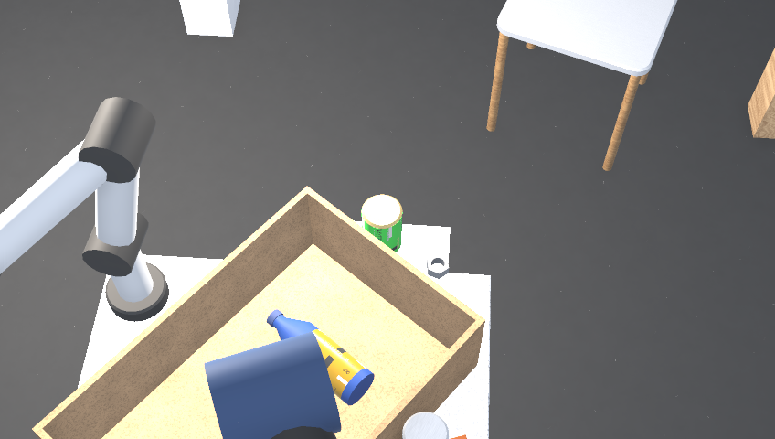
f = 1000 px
Operator: Estimate how far from the lens the spot at x=129, y=299 is.
Robot: Close to 1.77 metres.
Operator: Please tell me the depth of the bottle located at x=336, y=358 as seen from the camera.
Robot: 1.68 metres or so.
Operator: How far is the can located at x=384, y=219 from where the picture was taken?
Robot: Close to 1.79 metres.
Operator: Is the nut located at x=437, y=272 further back in the scene than the spot at x=573, y=10? Return a boolean.
Robot: false
Operator: From the camera, how far is the spot at x=218, y=244?
Robot: The depth is 2.90 metres.
Operator: Is the spot at x=433, y=276 in front of the spot at x=387, y=30, as seen from the camera? Return a boolean.
Robot: true
Operator: What is the direct line distance between the spot at x=433, y=276 and the spot at x=133, y=389?
Robot: They're about 0.57 metres apart.
